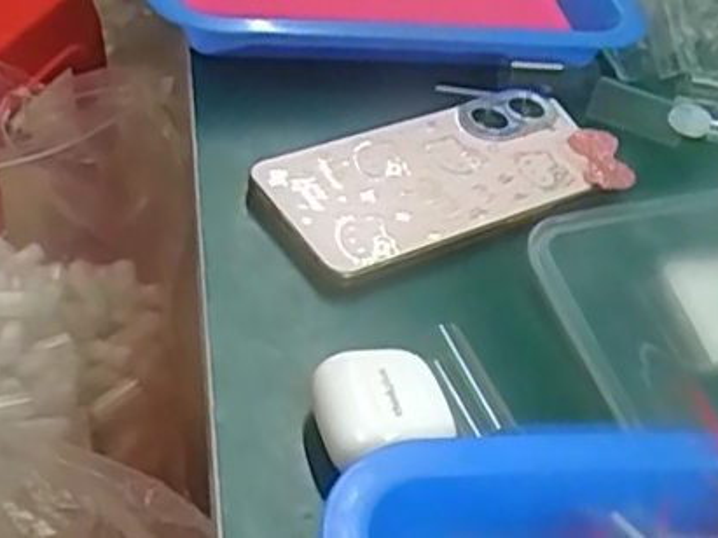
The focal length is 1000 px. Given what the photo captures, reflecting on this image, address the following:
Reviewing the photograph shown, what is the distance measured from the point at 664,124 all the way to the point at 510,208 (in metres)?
0.128

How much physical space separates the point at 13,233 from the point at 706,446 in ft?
2.709

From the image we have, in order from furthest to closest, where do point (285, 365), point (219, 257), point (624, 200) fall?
point (624, 200)
point (219, 257)
point (285, 365)

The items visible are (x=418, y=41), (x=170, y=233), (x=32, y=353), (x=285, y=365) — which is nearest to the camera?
(x=285, y=365)

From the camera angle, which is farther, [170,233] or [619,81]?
[170,233]

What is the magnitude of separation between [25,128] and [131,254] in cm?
19.0

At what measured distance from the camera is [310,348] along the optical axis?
14.94 inches

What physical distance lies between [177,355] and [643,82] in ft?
1.678

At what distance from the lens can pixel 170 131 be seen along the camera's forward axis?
82.6 cm

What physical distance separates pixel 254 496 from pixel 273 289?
98mm

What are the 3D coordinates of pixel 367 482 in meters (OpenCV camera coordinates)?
(0.003, 0.063, 0.293)

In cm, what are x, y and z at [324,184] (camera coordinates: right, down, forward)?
(-1.5, -3.6, 42.6)

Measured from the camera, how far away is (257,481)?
1.078ft

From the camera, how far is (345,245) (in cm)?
40.2

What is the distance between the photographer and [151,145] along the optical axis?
82.6cm

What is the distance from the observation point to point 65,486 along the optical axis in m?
0.647

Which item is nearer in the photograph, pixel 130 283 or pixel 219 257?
pixel 219 257

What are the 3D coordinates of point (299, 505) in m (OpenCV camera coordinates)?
(-0.019, 0.077, 0.324)

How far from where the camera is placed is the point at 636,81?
54.5 centimetres

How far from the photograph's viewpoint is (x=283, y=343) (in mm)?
375

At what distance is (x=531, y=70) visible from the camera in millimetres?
517

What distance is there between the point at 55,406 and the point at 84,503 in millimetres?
135

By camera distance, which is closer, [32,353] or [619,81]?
[619,81]
